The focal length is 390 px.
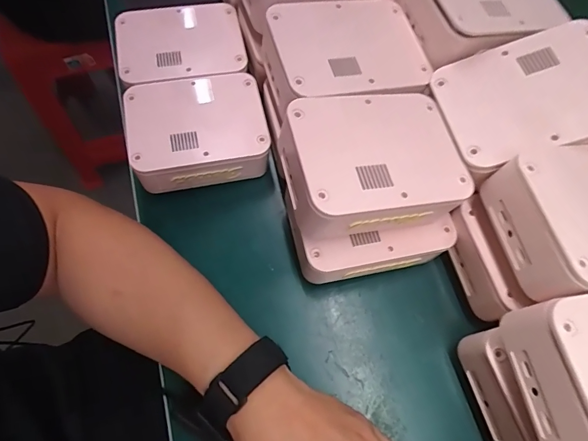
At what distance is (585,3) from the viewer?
2.229 ft

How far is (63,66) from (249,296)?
788 mm

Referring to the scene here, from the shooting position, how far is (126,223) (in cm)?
32.5

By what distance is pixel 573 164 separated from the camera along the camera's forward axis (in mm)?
274

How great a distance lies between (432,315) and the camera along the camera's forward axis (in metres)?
0.342

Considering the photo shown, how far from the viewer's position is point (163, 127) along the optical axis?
353mm

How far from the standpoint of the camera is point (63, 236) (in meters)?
0.292

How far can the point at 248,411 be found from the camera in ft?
0.836

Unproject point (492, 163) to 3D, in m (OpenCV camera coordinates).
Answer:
(0.144, -0.042, 0.285)

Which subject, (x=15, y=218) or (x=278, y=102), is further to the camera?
(x=278, y=102)

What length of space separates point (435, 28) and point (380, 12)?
5.5 cm

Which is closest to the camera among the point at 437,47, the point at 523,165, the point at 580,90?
the point at 523,165

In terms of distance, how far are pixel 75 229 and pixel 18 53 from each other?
2.888 feet

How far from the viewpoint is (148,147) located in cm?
34.5

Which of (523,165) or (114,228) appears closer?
(523,165)

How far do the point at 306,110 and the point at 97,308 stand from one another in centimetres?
21.8

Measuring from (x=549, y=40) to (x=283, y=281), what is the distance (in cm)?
29.3

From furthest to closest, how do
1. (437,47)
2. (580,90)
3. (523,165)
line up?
(437,47) → (580,90) → (523,165)

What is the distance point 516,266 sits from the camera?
0.269m

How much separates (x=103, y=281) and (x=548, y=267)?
30.7cm

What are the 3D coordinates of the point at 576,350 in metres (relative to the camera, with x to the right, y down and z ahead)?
(0.153, 0.071, 0.213)

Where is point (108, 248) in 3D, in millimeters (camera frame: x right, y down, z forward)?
(-147, 22, 301)
